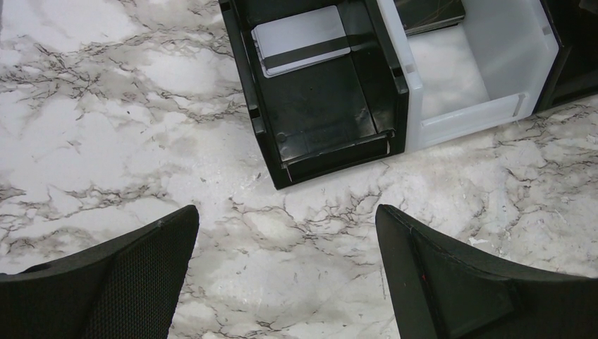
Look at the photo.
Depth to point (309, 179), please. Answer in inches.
11.3

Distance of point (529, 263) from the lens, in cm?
29.1

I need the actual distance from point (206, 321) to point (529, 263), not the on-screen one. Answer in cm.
31.5

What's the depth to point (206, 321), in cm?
28.7

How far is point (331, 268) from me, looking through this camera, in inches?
11.5

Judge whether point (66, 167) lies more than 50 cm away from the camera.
no

